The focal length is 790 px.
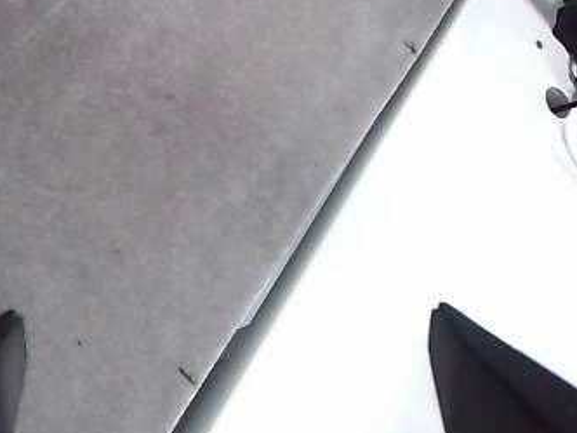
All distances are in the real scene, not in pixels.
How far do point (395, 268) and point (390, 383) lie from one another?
0.053m

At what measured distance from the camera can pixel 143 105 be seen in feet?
1.085

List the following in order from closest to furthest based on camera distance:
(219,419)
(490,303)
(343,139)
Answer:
(219,419) → (343,139) → (490,303)

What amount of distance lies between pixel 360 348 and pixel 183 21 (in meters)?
0.169

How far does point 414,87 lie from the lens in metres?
0.424

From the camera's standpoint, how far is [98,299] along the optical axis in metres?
0.303

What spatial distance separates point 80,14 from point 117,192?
7.8 cm

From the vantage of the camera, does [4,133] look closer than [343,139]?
Yes

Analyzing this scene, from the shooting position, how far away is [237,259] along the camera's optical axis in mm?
341

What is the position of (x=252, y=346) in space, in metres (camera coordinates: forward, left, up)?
(0.337, 0.015, -0.054)

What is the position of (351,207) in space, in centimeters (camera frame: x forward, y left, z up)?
(38.2, -3.0, 0.4)

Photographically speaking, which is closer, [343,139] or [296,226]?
[296,226]

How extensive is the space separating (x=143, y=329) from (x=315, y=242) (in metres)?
0.094

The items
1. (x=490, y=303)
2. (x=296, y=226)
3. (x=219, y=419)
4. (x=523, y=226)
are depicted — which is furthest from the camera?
(x=523, y=226)

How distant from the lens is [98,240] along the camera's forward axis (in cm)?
30.8

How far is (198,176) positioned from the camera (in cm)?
33.9

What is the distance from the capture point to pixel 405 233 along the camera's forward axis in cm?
39.7

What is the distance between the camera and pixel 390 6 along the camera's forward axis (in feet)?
1.405

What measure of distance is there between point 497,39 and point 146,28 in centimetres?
22.9

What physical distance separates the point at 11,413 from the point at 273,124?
0.866ft

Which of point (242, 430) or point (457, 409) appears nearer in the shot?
point (457, 409)

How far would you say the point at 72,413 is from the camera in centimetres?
28.9

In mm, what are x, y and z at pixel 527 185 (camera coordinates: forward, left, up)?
(454, -133, 18)
